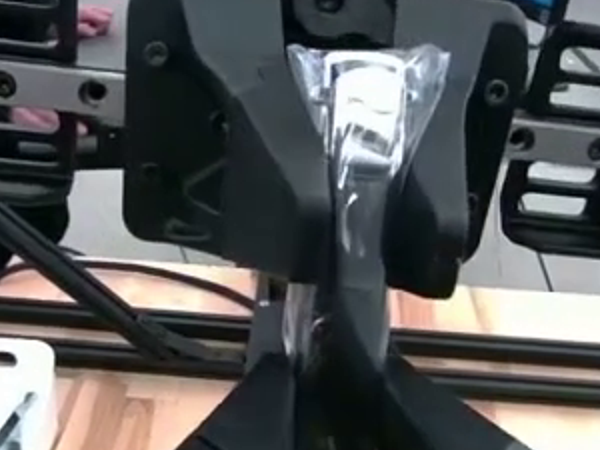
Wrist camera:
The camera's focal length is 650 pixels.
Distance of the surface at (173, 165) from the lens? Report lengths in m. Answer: About 0.139 m.
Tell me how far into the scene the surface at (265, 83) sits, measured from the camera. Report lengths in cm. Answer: Approximately 10.9 cm.
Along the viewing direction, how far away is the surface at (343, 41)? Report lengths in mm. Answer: 162 mm.
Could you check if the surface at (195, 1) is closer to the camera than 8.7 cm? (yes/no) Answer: no
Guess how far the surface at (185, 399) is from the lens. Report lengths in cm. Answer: The depth is 59.6 cm.
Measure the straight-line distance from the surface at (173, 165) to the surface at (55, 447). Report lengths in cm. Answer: Close to 48.5 cm.
